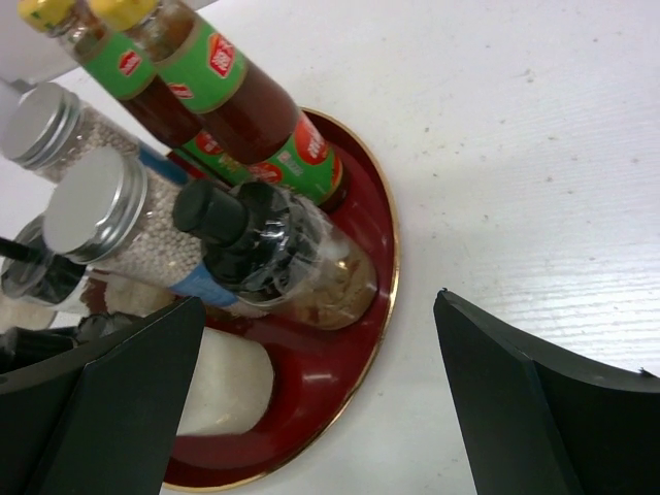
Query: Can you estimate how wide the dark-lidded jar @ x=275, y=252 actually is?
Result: 0.058 m, roughly.
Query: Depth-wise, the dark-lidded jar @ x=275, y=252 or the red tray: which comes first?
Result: The dark-lidded jar is closer to the camera.
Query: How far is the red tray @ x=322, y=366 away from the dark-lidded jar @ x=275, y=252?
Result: About 0.118 m, straight-line.
